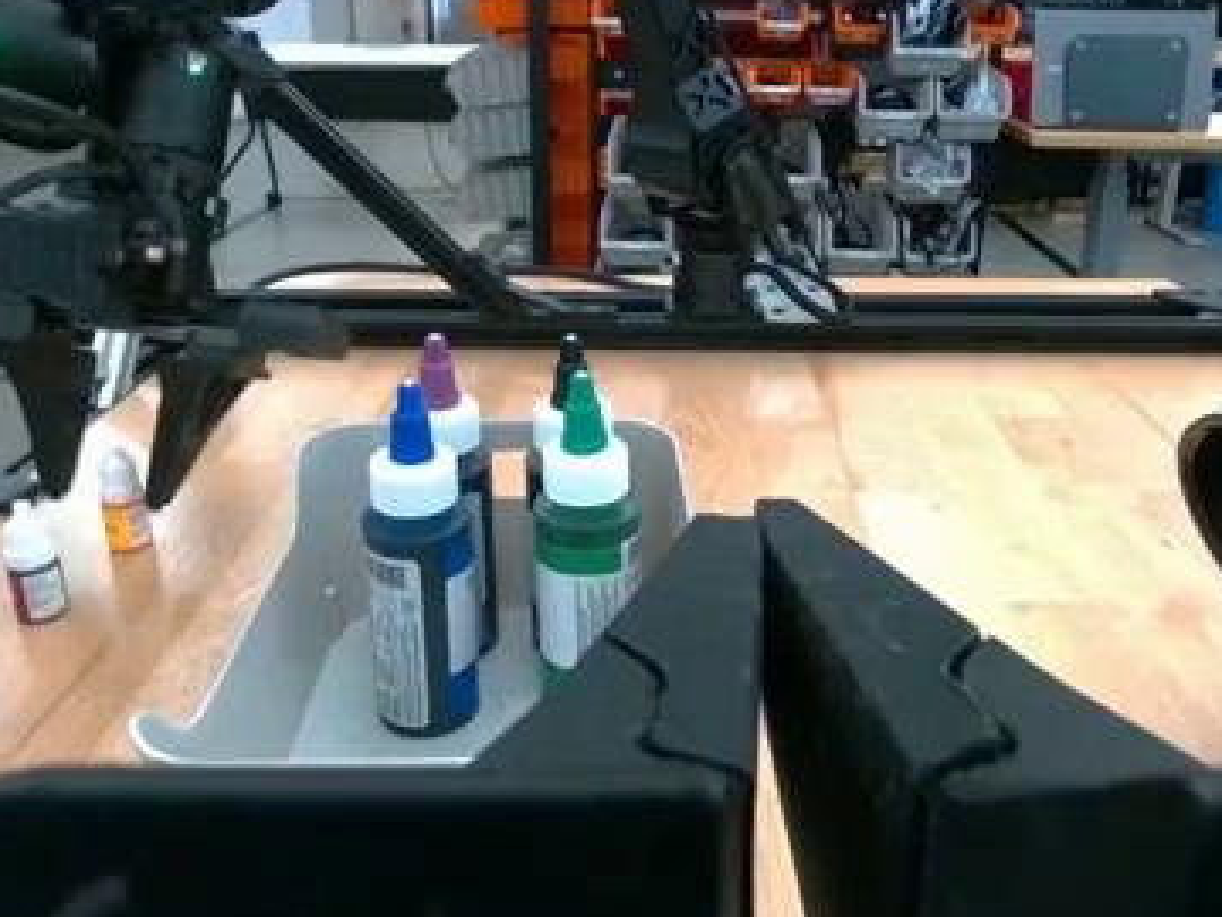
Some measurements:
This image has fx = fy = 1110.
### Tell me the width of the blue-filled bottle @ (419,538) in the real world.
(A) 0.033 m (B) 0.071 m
A

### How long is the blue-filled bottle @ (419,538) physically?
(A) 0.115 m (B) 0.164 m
A

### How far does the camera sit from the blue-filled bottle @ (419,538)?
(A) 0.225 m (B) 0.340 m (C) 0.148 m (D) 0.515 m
B

